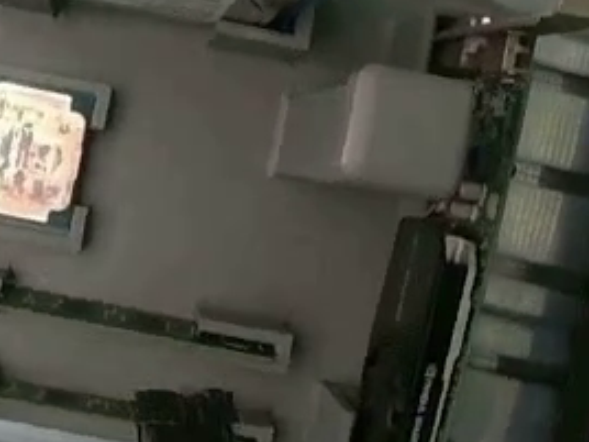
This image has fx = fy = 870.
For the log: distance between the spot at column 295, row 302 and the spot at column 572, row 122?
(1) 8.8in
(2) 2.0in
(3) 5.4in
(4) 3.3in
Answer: 3
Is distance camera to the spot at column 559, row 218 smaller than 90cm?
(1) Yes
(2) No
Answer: 1
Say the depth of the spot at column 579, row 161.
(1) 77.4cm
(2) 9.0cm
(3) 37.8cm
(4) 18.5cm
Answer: 3
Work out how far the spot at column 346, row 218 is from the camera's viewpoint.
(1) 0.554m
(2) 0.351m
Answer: 2
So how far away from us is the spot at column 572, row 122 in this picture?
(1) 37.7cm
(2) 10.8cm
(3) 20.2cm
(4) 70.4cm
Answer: 1
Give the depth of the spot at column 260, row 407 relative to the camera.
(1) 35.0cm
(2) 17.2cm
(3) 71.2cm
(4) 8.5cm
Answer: 1
